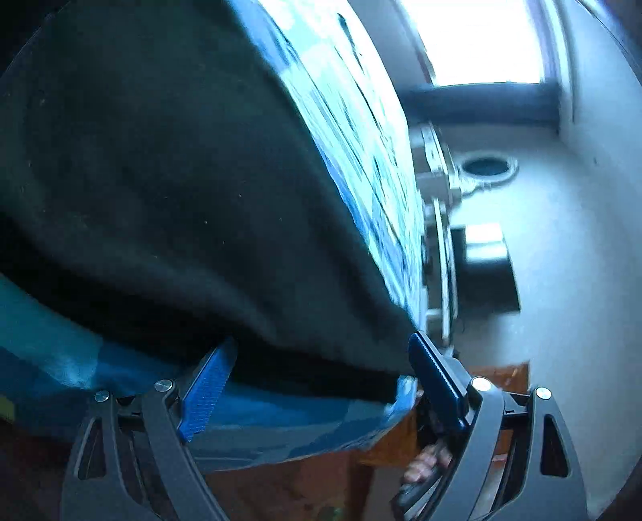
How far is the spot at pixel x=488, y=124 from where the picture was taken? In feet, please. Round it.
About 8 feet.

What's the z-distance of the spot at pixel x=514, y=320 from the camera? In feet, please. Round it.
About 5 feet.

depth from camera for the spot at pixel x=479, y=365
In feet, please. Round it.
About 5 feet.

